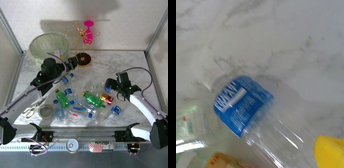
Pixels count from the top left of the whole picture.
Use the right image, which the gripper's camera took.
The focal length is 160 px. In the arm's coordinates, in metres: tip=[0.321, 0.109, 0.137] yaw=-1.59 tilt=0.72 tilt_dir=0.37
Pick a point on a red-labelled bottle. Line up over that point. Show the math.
Red-labelled bottle: pixel (231, 167)
Spot straight below the gripper: (269, 130)
Gap right in the image ~ -0.038 m
Gap up in the image ~ -0.039 m
Image right, in the arm's axes = (cos(yaw), sin(yaw)) = (cos(-1.59), sin(-1.59)) = (-0.019, -1.000)
Image up, in the arm's axes = (-sin(yaw), cos(yaw)) = (1.000, -0.019)
Move = gap right * image right + gap up * image up = -0.038 * (-0.019, -1.000) + (-0.039) * (1.000, -0.019) = (-0.038, 0.039) m
Target = tip + move = (0.321, 0.109) + (-0.038, 0.039) = (0.283, 0.148) m
Length of the move = sqrt((-0.038)**2 + 0.039**2) = 0.054 m
Lined up before moving (within 0.02 m)? 0.054 >= 0.02, so no
